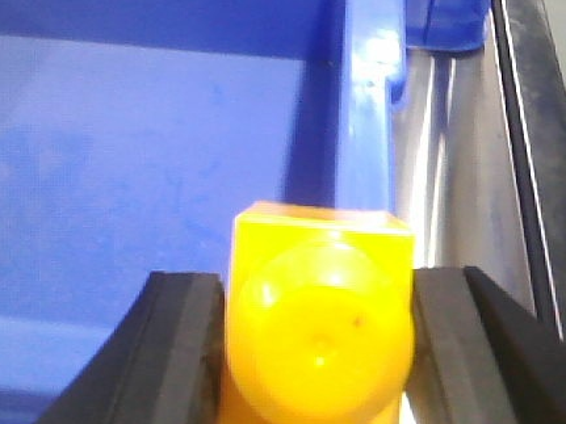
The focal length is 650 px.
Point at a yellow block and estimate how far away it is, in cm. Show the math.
Pixel: (321, 277)
Opposite edges: (226, 340), (412, 354)
Size in pixels = √((412 - 226)² + (354 - 340)²) = 187 px
Real size ≈ 2.8 cm
Distance from the camera = focal length · real size / size in pixels = 650 · 2.8 / 187 = 9.7 cm
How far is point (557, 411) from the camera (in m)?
0.07
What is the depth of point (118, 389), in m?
0.09
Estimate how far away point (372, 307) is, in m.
0.09
